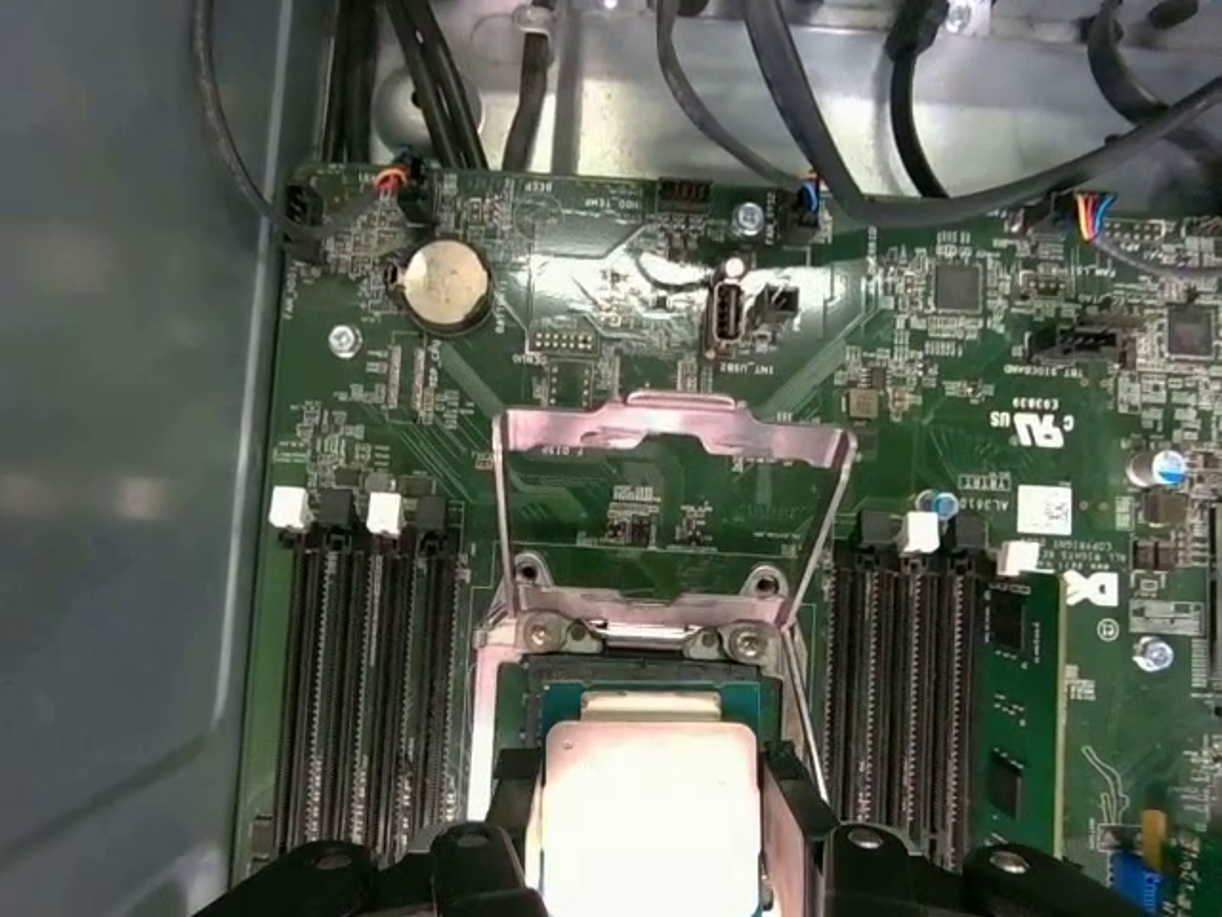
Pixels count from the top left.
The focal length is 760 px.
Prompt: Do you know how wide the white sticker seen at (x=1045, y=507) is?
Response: I'd estimate 0.013 m.

